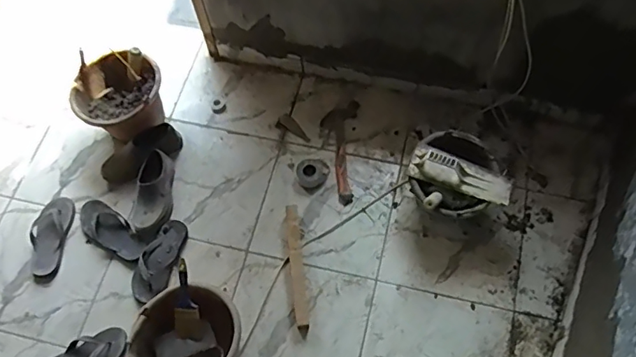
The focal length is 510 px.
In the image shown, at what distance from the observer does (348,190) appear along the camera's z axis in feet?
5.345

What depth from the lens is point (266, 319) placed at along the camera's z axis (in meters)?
1.446

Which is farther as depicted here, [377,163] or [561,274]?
[377,163]

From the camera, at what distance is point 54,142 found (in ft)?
5.819

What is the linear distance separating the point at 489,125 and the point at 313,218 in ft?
2.237

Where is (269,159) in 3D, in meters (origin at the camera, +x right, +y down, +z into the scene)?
(-0.163, -0.058, 1.708)

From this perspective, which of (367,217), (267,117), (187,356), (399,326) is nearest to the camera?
(187,356)

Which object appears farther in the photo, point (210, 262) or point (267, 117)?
point (267, 117)

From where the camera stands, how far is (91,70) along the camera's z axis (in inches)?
65.90

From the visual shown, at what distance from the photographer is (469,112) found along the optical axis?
1814mm

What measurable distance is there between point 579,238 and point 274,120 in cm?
105.1

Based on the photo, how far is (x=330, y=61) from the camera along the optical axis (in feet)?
5.836

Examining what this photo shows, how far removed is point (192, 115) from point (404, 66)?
2.443 ft

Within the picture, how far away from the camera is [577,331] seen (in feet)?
4.202

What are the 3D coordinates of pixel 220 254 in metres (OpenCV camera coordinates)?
(-0.300, 0.237, 1.552)

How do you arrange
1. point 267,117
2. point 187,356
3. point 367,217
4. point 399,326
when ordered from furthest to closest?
point 267,117
point 367,217
point 399,326
point 187,356

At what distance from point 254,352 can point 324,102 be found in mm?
879

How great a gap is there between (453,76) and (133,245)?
1.162 metres

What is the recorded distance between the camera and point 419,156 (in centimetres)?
145.7

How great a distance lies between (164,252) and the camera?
1558mm

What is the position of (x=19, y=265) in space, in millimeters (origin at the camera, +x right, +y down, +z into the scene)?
(-923, 271, 1559)

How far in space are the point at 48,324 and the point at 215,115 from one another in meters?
0.854

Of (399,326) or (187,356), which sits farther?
(399,326)
